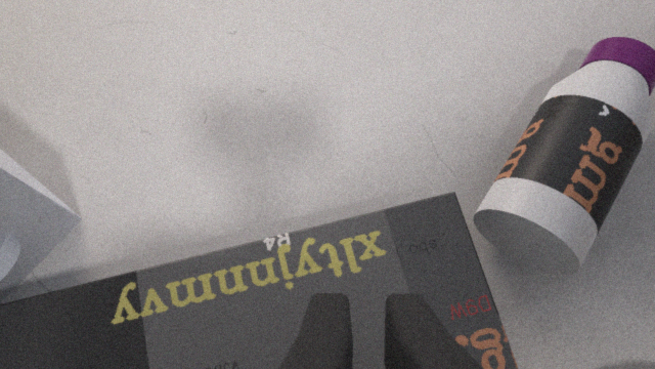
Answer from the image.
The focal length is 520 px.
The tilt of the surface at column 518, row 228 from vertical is 0 degrees.
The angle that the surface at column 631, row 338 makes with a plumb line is 90 degrees.
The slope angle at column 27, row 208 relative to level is 90 degrees.
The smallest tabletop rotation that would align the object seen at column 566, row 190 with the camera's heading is 32 degrees.
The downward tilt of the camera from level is 71 degrees.
